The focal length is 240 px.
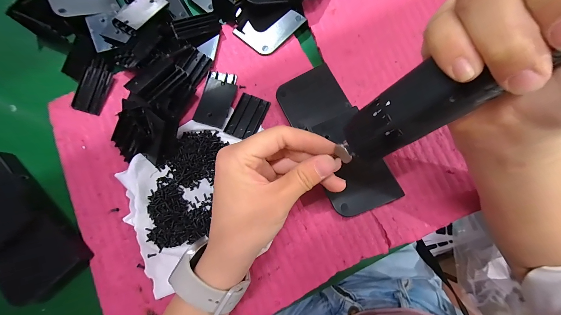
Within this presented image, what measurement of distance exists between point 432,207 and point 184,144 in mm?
274

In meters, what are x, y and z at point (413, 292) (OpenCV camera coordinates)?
(0.200, 0.204, 0.368)

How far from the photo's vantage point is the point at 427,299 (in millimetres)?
365

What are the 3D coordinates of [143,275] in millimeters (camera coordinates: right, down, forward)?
(-142, 122, 252)

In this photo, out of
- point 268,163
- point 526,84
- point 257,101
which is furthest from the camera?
point 257,101

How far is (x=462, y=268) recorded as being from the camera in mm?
654

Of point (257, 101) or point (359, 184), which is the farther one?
point (257, 101)

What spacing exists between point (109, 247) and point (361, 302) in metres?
0.338

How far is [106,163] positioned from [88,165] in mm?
18

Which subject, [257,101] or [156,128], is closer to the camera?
[156,128]

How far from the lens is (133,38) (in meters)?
0.279

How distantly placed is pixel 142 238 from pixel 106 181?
79 millimetres

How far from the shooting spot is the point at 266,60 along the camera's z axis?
0.300 m

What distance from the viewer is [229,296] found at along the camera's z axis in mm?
177

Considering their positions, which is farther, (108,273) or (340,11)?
(340,11)

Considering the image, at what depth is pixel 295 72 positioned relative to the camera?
295 millimetres

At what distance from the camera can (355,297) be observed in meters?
0.366

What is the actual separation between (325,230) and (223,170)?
138mm

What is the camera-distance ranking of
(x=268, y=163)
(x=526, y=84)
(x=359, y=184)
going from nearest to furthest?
(x=526, y=84) → (x=268, y=163) → (x=359, y=184)

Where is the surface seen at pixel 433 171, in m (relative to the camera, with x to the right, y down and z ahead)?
(0.165, 0.015, 0.263)

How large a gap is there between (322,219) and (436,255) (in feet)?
2.674

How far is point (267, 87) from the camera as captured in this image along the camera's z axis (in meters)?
0.290

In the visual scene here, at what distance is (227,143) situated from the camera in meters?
0.272
